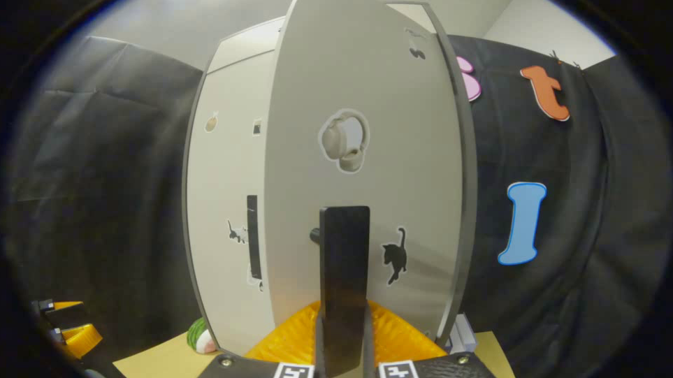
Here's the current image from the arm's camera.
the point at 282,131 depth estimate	13.0cm
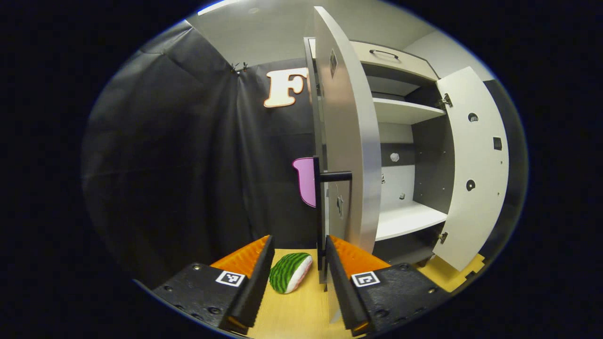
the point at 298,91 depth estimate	69.3cm
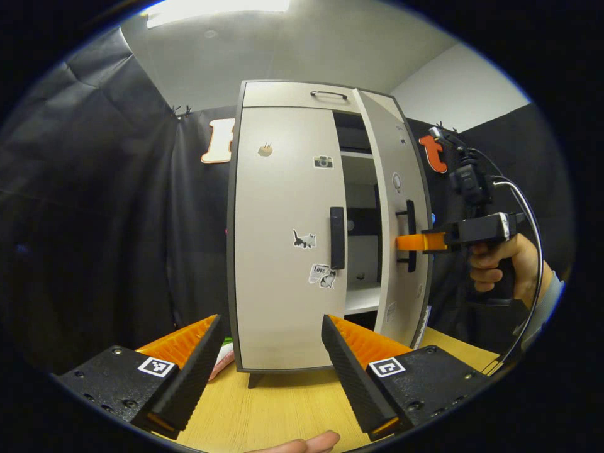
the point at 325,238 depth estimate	43.7cm
